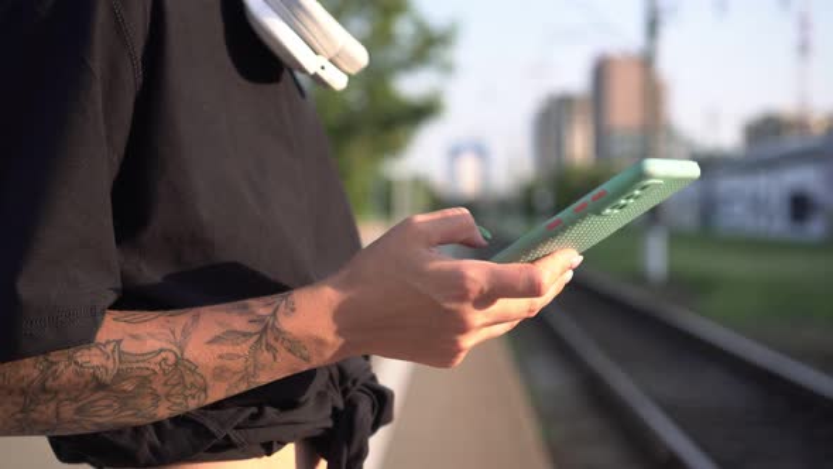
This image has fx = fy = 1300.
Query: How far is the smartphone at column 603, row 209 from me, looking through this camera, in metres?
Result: 0.690
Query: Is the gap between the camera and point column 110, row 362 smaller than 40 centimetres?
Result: No.
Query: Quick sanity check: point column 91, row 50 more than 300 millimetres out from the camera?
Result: Yes.
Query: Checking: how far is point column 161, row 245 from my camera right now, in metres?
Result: 0.746
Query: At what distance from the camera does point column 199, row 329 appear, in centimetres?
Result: 72.6
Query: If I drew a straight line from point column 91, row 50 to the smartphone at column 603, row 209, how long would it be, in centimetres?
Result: 28.7
